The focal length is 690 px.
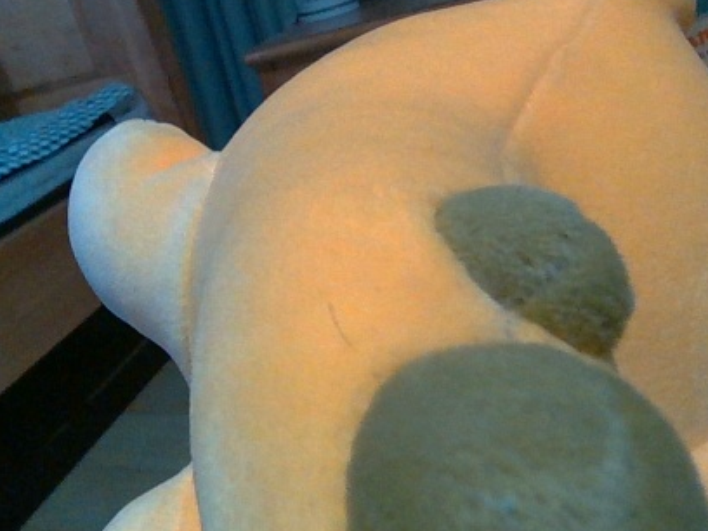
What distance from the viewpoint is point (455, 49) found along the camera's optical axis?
0.124 meters

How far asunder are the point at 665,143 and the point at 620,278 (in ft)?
0.189

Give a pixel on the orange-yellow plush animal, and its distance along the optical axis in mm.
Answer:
(335, 281), 71 mm

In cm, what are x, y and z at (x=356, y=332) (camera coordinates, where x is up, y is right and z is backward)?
(-0.6, 0.0, -6.7)

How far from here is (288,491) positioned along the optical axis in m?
0.062

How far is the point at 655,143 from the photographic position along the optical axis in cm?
11.8

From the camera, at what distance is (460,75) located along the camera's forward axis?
0.117 metres

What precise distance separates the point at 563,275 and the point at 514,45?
69 millimetres

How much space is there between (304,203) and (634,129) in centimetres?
6.7

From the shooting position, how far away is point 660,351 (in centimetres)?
10.4

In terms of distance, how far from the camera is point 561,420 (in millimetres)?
57

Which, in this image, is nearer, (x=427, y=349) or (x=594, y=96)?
(x=427, y=349)

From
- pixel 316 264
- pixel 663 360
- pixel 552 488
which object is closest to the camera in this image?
pixel 552 488

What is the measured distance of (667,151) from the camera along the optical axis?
0.118m

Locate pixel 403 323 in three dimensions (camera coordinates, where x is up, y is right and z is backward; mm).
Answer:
(-6, 5, -67)

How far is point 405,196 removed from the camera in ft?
0.260

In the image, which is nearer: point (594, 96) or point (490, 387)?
point (490, 387)

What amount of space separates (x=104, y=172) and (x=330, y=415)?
10.2cm
